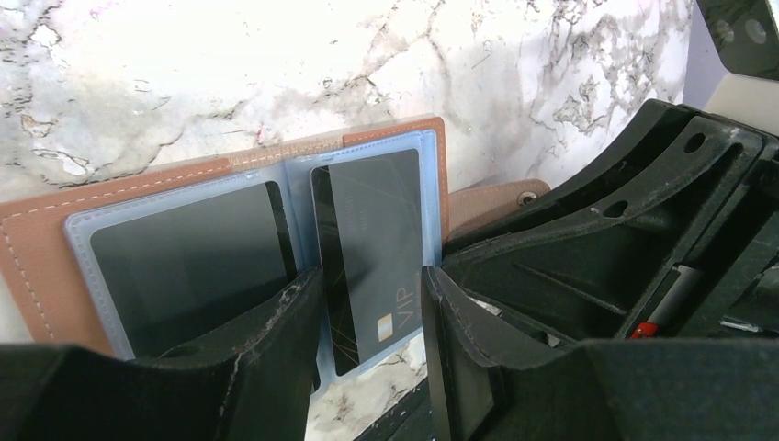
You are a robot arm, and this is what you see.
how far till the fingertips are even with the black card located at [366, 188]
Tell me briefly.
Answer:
About 29 mm along the axis.
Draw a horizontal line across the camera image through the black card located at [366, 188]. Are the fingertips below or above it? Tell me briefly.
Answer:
In the camera image, the fingertips are below the black card located at [366, 188].
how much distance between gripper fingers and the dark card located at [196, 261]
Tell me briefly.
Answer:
My estimate: 61 mm.
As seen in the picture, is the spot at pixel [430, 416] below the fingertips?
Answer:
Yes.
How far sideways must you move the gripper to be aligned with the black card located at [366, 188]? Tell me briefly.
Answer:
It comes to 3 mm left.
